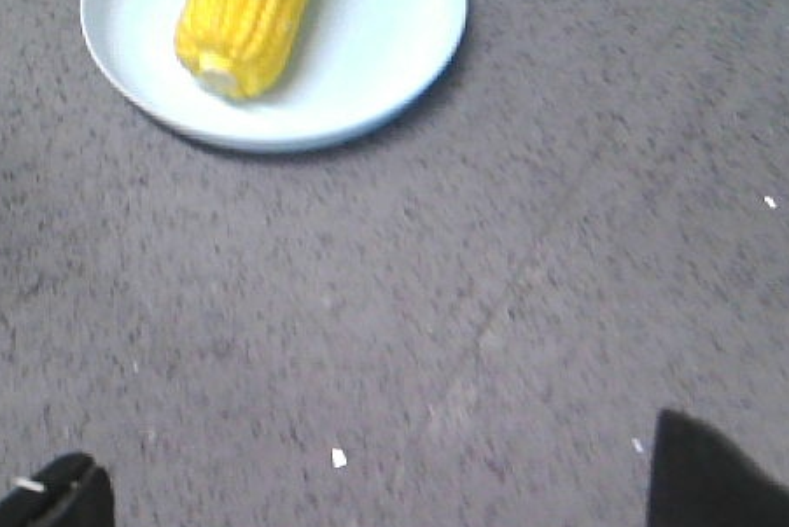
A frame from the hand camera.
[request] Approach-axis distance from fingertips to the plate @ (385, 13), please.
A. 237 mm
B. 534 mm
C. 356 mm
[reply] C. 356 mm
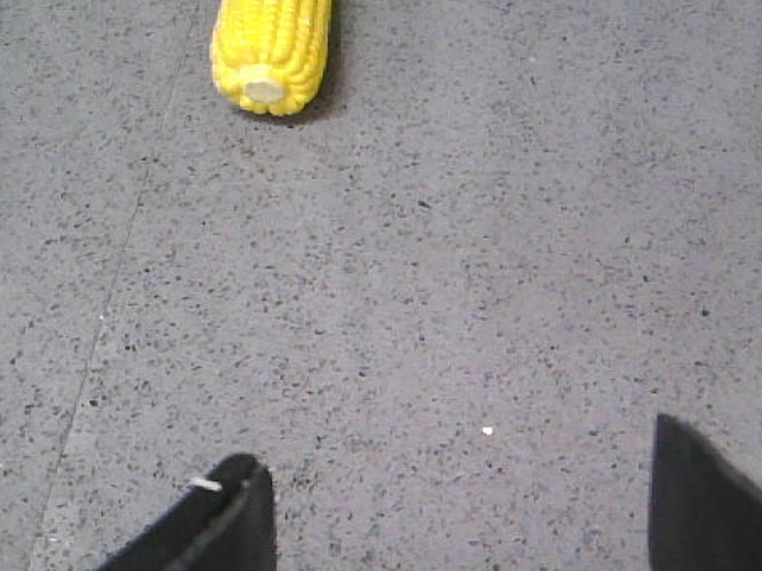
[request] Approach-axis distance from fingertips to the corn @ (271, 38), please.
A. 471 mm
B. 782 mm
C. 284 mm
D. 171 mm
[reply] C. 284 mm
